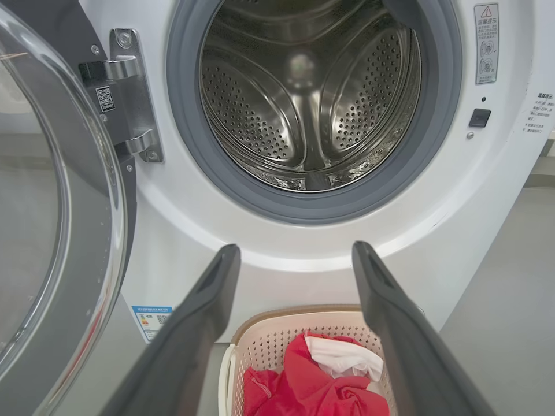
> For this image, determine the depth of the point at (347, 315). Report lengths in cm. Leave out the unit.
49.3
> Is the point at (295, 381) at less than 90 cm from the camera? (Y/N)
Y
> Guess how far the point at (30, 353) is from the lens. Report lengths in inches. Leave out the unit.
8.5
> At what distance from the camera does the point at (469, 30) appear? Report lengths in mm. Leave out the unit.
275
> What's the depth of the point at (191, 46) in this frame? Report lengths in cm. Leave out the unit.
29.2
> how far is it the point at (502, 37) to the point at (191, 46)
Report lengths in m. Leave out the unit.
0.323
